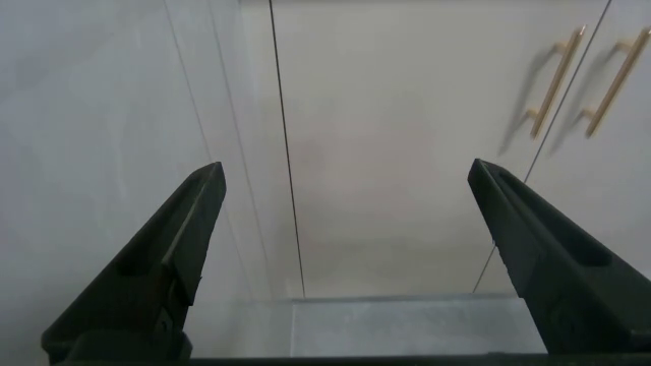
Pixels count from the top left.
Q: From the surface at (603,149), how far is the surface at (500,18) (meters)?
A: 0.304 m.
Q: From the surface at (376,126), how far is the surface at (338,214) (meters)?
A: 0.186 m.
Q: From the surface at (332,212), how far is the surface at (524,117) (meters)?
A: 0.336 m.
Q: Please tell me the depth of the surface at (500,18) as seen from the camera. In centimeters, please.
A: 38.9 cm.
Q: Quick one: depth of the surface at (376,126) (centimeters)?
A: 48.2 cm.
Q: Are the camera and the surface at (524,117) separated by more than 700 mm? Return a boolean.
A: False
